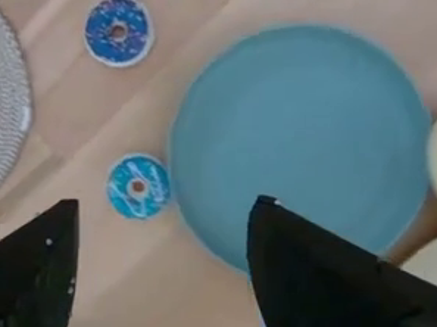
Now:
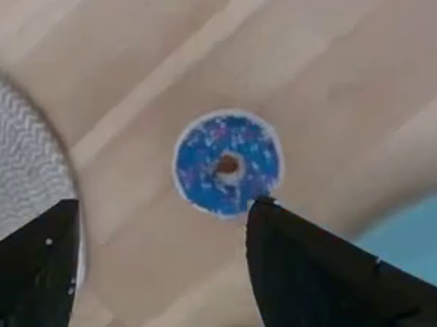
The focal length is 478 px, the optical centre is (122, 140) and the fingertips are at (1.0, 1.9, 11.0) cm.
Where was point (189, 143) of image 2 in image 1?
[92, 15]
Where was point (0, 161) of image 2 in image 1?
out of view
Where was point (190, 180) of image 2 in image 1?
[93, 38]
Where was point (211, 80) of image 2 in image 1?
out of view
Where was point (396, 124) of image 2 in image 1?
[224, 0]
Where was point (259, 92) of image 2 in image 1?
out of view
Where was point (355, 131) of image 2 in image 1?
[196, 6]
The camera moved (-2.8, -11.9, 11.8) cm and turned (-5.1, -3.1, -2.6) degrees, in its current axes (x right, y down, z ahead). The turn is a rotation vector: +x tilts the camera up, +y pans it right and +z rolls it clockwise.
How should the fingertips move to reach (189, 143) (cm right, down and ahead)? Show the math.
Same point in image 1: (92, 15)
Lens distortion: small
With the camera's turn undone = (92, 15) rotated by (5.1, 3.1, 2.6) degrees = (124, -32)
Shift in y = -32 − 143 = -175 px
Pixels from centre = -32 − 140 = -172 px
Depth = (focal length × move down − pixels from centre × move ahead) / shift = (478 × (-11.9) − (-172) × 11.8) / (-175) = (-5688.2 − (-2029.6)) / (-175) = -3658.6 / (-175) = 20.9 cm
Right of the camera = (x − centre x) × depth / focal length = (189 − 122) × 20.9 / 478 = 2.9 cm
Down from the camera = (y − centre y) × depth / focal length = (143 − 140) × 20.9 / 478 = 0.1 cm
From the fingertips = (right, down, depth) − fingertips = (2.9, 0.1, 20.9) − (1.0, 1.9, 11.0) = (1.9, -1.8, 9.9) cm
Is that point where the fingertips would close? no
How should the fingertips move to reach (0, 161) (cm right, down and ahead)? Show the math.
Same point in image 1: out of view, so can't triangulate
Estimated depth ≈ 23.2 cm
Right of the camera = (x − centre x) × depth / focal length = (0 − 122) × 23.2 / 478 = -5.9 cm
Down from the camera = (y − centre y) × depth / focal length = (161 − 140) × 23.2 / 478 = 1.0 cm
From the fingertips = (right, down, depth) − fingertips = (-5.9, 1.0, 23.2) − (1.0, 1.9, 11.0) = (-6.9, -0.9, 12.2) cm
Is that point where the fingertips would close? no
